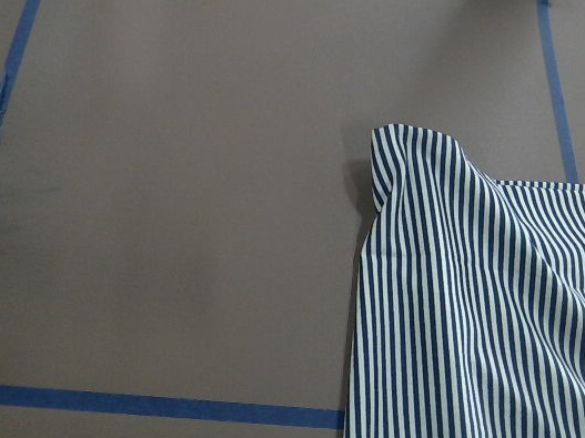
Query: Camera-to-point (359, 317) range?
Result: 12.3 inches
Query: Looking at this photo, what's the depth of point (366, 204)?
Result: 13.6 inches
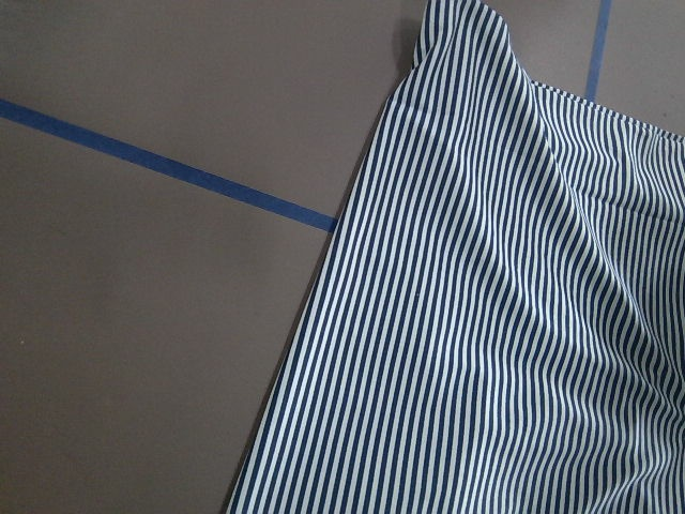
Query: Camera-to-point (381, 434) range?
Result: 11.9 inches
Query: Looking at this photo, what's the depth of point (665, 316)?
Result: 14.5 inches
